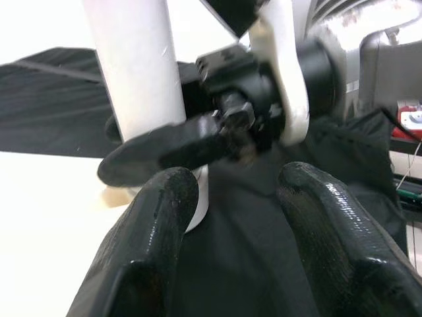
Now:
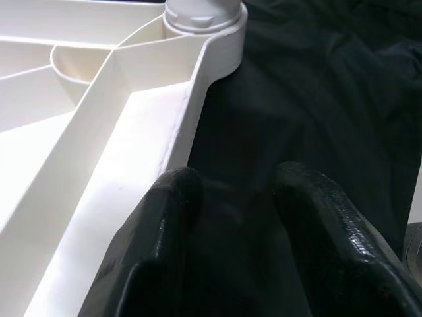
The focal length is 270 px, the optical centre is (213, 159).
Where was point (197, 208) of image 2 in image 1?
on the gripper
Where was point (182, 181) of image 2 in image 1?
on the gripper
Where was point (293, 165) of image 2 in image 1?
on the gripper
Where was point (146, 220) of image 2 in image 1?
on the gripper
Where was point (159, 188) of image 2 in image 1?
on the gripper
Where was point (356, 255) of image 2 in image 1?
on the gripper
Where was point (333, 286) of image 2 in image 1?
on the gripper
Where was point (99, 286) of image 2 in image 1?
on the gripper
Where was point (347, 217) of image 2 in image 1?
on the gripper
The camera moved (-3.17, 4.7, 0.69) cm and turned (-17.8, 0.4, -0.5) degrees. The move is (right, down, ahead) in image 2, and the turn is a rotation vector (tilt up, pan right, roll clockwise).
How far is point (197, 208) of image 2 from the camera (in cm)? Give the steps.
Match in image 1: it moves with the camera, so can't triangulate
Estimated depth ≈ 8.9 cm
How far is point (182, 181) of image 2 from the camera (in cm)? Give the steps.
Match in image 1: it moves with the camera, so can't triangulate
Estimated depth ≈ 8.3 cm
